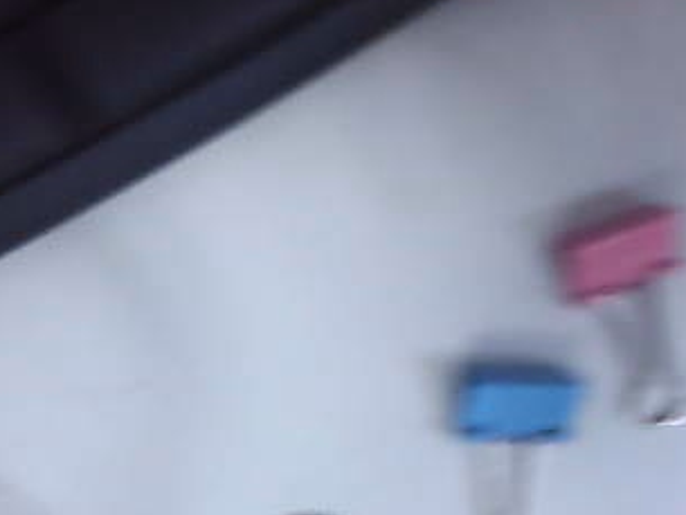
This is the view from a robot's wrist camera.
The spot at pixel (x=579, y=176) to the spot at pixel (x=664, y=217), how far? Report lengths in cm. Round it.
2 centimeters
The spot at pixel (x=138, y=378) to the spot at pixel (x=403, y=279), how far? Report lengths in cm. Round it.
6 centimeters
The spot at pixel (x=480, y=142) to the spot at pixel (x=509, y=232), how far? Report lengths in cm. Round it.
2 centimeters
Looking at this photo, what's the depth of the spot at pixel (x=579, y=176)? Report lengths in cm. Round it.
22 centimeters
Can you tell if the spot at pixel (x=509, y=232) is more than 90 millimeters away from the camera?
yes
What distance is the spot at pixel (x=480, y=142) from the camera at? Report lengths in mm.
218 millimeters
